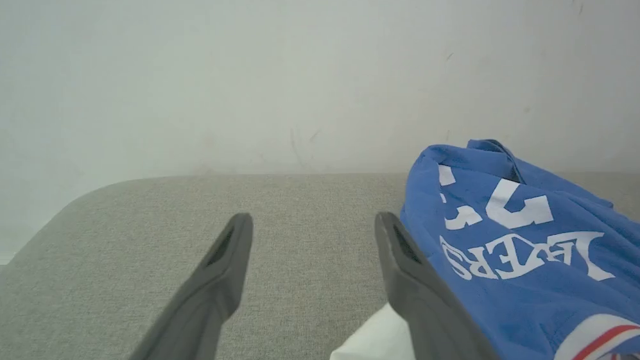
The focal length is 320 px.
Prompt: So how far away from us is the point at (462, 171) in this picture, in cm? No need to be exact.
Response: 33 cm

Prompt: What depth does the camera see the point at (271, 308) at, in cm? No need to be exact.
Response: 24 cm

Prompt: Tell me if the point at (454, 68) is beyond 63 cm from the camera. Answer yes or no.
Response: no

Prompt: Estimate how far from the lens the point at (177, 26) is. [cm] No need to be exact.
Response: 43 cm

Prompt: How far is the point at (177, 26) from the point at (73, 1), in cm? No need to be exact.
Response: 14 cm

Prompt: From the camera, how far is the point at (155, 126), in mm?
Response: 518 mm

